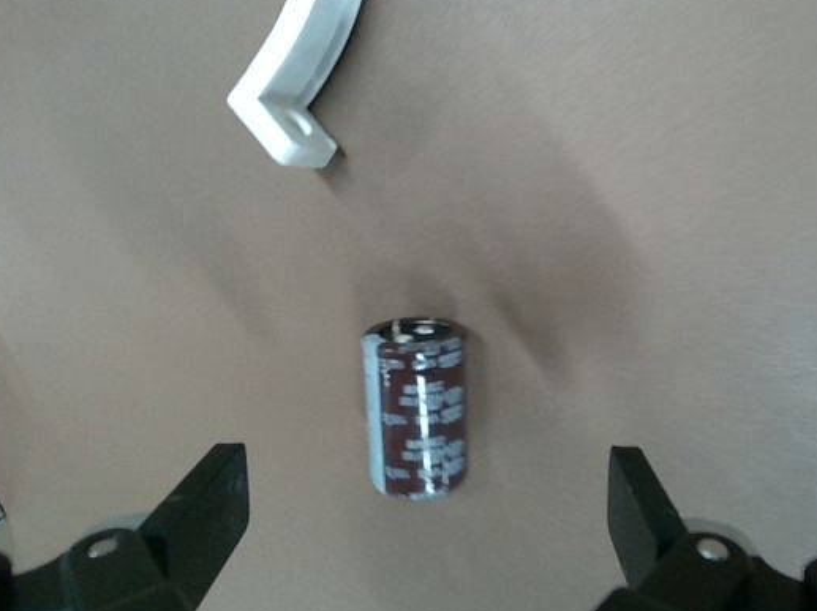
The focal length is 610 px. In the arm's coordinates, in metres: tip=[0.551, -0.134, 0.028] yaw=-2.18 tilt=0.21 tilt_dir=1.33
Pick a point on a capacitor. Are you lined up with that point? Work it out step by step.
Capacitor: at (417, 408)
Going straight down, the gripper lands at: (435, 464)
Offset right in the image ≈ -0.005 m
Offset up in the image ≈ 0.017 m
Image right, in the arm's axes = (cos(yaw), sin(yaw)) = (cos(-2.18), sin(-2.18)) = (-0.572, -0.820)
Image up, in the arm's axes = (-sin(yaw), cos(yaw)) = (0.820, -0.572)
Move = offset right · image right + offset up · image up = -0.005 · (-0.572, -0.820) + 0.017 · (0.820, -0.572) = (0.017, -0.006) m
New position = tip + move = (0.551, -0.134) + (0.017, -0.006) = (0.568, -0.140) m
Distance to move = √(0.017² + (-0.006)²) = 0.018 m
Lined up (within 0.02 m)? 0.018 < 0.02, so yes
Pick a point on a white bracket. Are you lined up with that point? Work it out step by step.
White bracket: at (327, 3)
Going straight down, the gripper lands at: (435, 464)
Offset right in the image ≈ -0.028 m
Offset up in the image ≈ 0.127 m
Image right, in the arm's axes = (cos(yaw), sin(yaw)) = (cos(-2.18), sin(-2.18)) = (-0.572, -0.820)
Image up, in the arm's axes = (-sin(yaw), cos(yaw)) = (0.820, -0.572)
Move = offset right · image right + offset up · image up = -0.028 · (-0.572, -0.820) + 0.127 · (0.820, -0.572) = (0.120, -0.050) m
New position = tip + move = (0.551, -0.134) + (0.120, -0.050) = (0.671, -0.184) m
Distance to move = √(0.120² + (-0.050)²) = 0.130 m
Lined up (within 0.02 m)? 0.130 ≥ 0.02, so no
